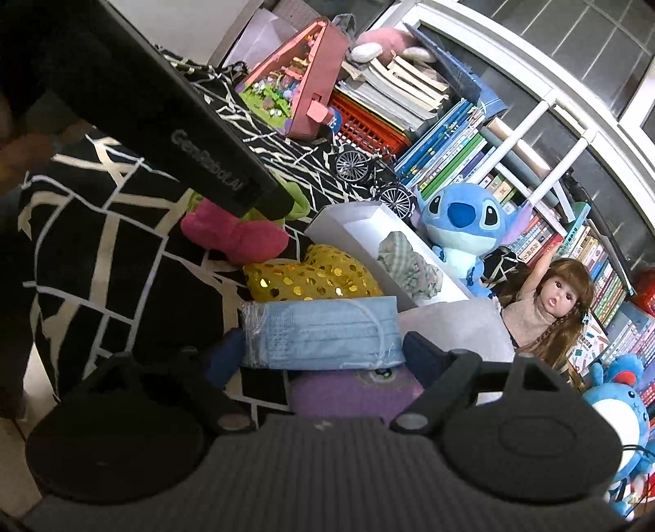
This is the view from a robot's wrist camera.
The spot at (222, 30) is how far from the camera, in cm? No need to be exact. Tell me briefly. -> 48 cm, roughly.
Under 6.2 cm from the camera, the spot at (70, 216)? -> No
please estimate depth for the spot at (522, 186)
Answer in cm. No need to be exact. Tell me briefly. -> It's 50 cm away.
